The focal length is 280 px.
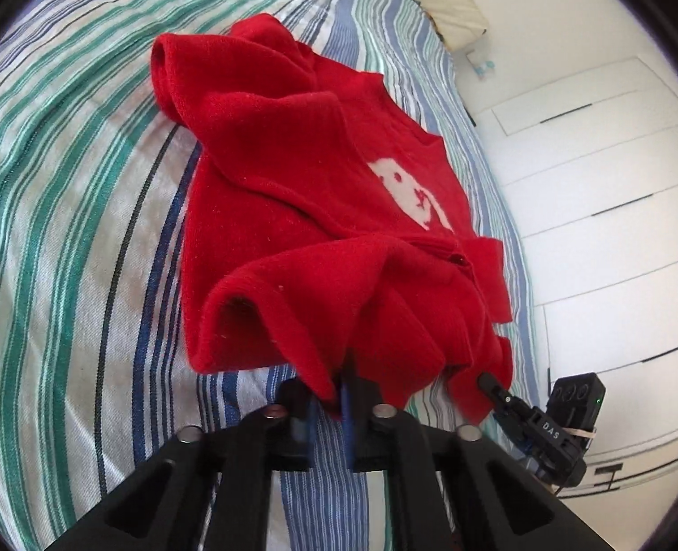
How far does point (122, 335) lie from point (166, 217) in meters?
0.06

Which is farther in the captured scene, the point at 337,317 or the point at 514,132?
the point at 514,132

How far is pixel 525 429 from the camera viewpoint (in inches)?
6.99

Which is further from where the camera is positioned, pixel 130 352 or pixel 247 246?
pixel 247 246

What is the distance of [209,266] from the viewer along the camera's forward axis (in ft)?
0.37

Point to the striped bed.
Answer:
[76, 240]

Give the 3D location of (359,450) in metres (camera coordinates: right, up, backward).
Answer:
(0.006, -0.047, -0.063)

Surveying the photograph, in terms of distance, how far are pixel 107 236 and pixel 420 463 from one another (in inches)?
5.31

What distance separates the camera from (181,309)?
10.2cm

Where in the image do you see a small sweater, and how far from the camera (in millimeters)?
(314, 204), 154 millimeters

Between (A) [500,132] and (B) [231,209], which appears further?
(A) [500,132]

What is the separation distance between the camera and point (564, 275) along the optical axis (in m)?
1.15

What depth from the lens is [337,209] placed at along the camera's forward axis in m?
0.17

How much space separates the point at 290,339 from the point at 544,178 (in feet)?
5.70

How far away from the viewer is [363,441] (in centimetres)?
6.6

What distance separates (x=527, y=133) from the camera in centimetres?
128.4

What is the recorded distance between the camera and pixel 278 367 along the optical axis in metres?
0.13

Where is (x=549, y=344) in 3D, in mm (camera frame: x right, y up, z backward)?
(1075, -334, -1072)

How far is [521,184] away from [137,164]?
177.2cm
